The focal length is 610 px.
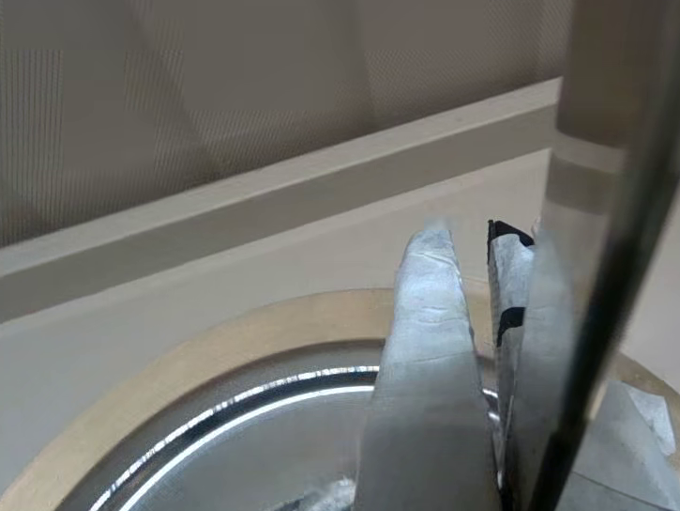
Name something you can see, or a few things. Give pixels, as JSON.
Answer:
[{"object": "slanted utensil handle", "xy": [622, 164]}]

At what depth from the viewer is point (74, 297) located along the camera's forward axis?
0.280 meters

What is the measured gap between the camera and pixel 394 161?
0.271 metres

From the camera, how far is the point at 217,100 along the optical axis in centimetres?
26.4

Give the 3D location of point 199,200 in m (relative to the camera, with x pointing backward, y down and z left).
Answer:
(-0.269, -0.023, 0.058)

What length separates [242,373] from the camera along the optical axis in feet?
0.796

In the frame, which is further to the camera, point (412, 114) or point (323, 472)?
point (412, 114)

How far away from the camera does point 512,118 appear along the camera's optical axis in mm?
270

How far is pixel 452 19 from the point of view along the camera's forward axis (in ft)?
0.841

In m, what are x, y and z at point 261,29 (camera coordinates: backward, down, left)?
(-0.245, -0.088, 0.030)

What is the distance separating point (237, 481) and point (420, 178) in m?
0.151

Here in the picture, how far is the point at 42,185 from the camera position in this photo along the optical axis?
27.8 cm

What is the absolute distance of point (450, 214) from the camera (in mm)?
278

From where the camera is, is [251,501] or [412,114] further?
[412,114]

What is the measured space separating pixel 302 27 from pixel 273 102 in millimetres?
37

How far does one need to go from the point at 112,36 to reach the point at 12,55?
3.4 centimetres

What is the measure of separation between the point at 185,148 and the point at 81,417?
11.8 centimetres
